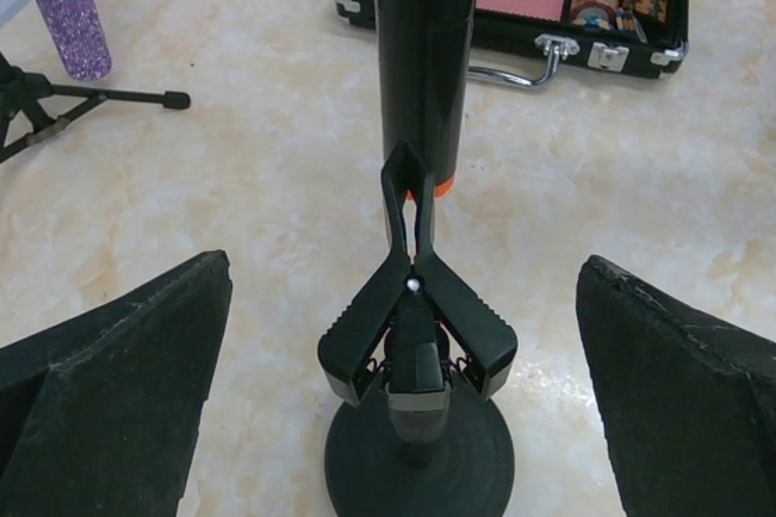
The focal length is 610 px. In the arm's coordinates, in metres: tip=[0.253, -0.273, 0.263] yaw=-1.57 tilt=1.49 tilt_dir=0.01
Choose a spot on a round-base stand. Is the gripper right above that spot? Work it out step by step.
Round-base stand: at (388, 493)
Spot straight below the gripper: (400, 301)
Offset right in the image ≈ -0.020 m
Offset up in the image ≈ -0.013 m
Image right, in the arm's axes = (cos(yaw), sin(yaw)) = (cos(-1.57), sin(-1.57)) = (0.001, -1.000)
Image up, in the arm's axes = (-sin(yaw), cos(yaw)) = (1.000, 0.001)
Move = offset right × image right + offset up × image up = -0.020 × (0.001, -1.000) + (-0.013) × (1.000, 0.001) = (-0.013, 0.020) m
New position = tip + move = (0.253, -0.273) + (-0.013, 0.020) = (0.240, -0.253) m
Distance to move = √((-0.013)² + 0.020²) = 0.024 m
Lined up (within 0.02 m)? 0.024 ≥ 0.02, so no
